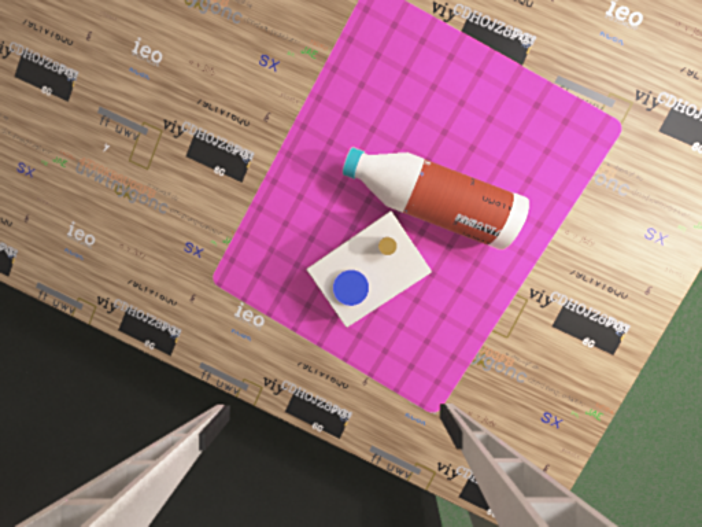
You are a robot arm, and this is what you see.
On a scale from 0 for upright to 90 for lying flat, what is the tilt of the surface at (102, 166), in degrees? 90°
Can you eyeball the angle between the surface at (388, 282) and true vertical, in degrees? 90°
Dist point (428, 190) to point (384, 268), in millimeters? 89 millimetres
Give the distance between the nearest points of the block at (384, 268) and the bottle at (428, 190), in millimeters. 5 millimetres
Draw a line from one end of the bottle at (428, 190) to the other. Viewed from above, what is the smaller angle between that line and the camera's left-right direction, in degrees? 21°
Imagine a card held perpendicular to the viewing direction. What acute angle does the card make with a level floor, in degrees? 7°
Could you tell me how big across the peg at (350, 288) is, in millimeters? 37 millimetres
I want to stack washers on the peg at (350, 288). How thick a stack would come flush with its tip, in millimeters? 6 millimetres
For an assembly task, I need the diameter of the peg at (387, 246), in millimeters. 18 millimetres
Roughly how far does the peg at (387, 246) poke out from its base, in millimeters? 20 millimetres
